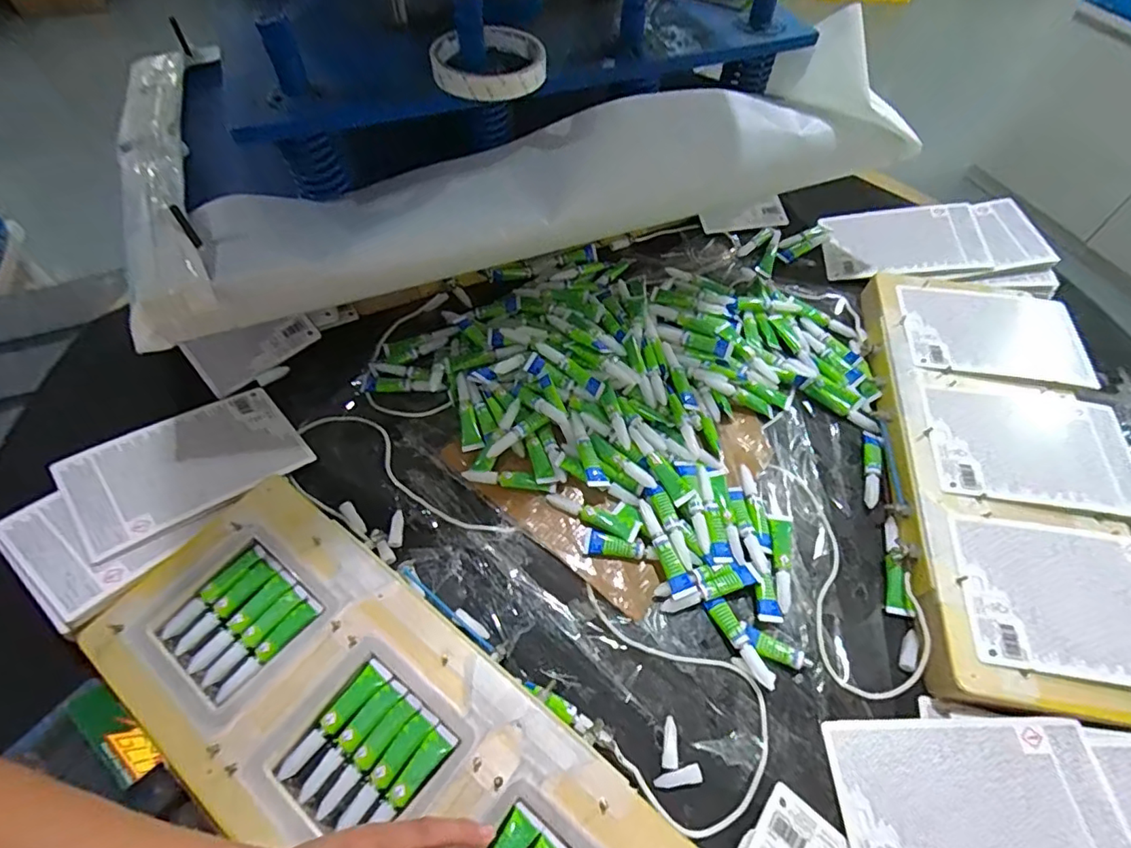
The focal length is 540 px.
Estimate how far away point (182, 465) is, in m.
0.461
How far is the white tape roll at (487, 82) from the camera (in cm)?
42.1
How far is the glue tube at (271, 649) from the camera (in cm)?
38.3
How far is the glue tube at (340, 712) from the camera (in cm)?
36.0
